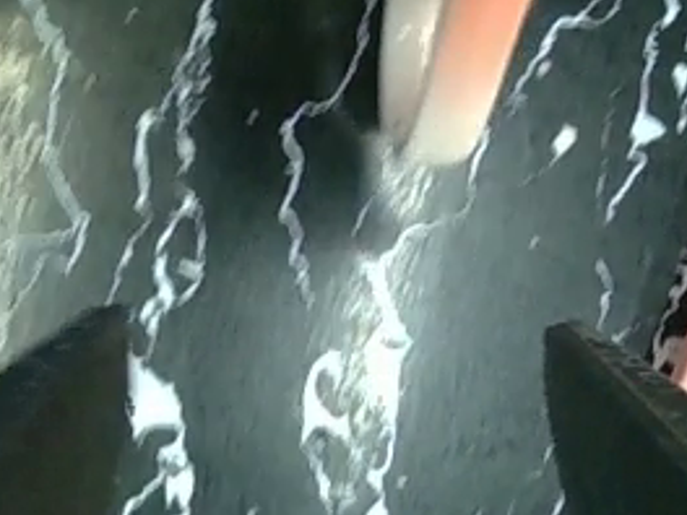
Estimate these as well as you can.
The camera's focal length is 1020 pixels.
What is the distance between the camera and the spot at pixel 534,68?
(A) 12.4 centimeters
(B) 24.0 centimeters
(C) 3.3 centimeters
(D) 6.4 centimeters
(B)

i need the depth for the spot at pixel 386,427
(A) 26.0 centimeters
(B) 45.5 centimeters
(A)

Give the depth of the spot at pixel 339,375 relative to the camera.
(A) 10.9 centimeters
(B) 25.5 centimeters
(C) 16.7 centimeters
(B)

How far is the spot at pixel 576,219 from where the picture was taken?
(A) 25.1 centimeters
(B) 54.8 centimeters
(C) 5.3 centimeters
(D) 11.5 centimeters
(A)

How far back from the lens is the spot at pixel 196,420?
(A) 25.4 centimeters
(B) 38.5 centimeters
(A)

